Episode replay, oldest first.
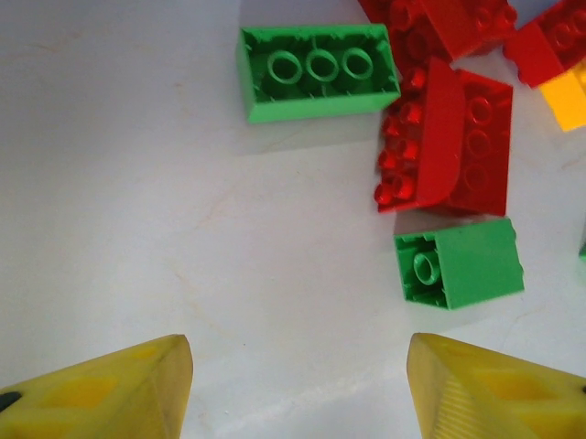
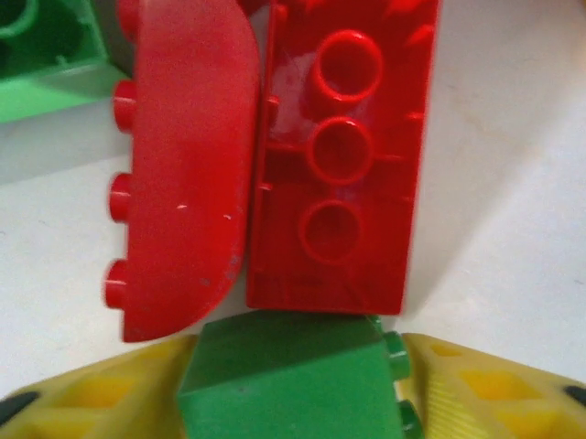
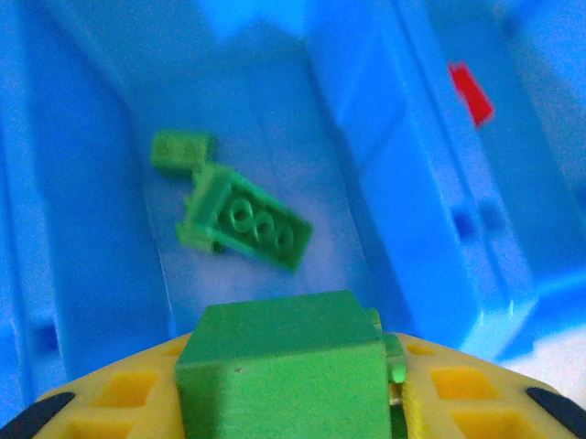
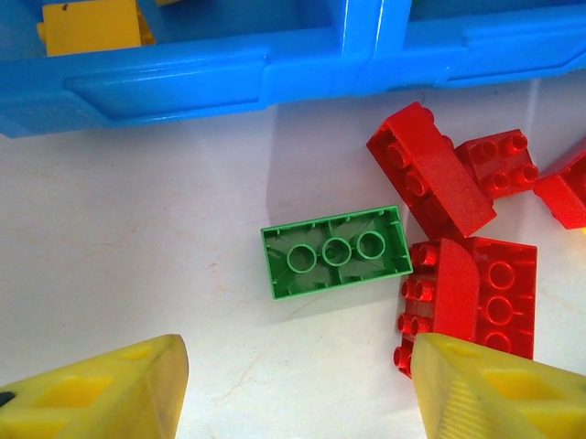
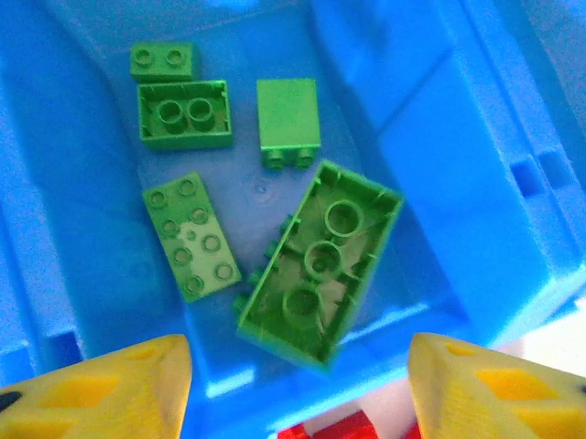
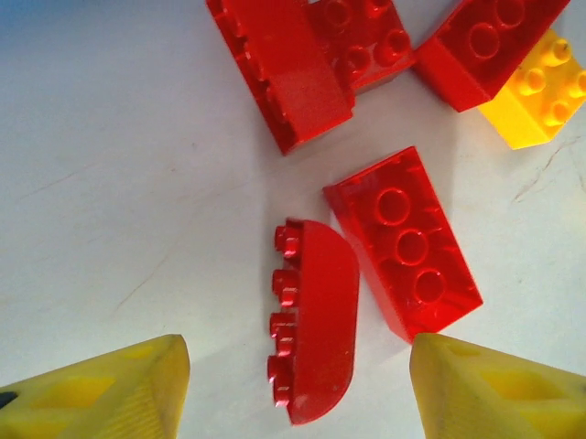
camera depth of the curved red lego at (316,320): 4.3 inches
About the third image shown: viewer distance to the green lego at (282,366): 2.5 inches
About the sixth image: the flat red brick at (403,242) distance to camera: 5.0 inches
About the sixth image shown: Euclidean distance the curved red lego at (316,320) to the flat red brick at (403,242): 1.7 inches
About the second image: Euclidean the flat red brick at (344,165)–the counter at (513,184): 2.2 inches
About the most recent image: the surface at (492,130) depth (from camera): 6.1 inches
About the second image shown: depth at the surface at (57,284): 3.5 inches
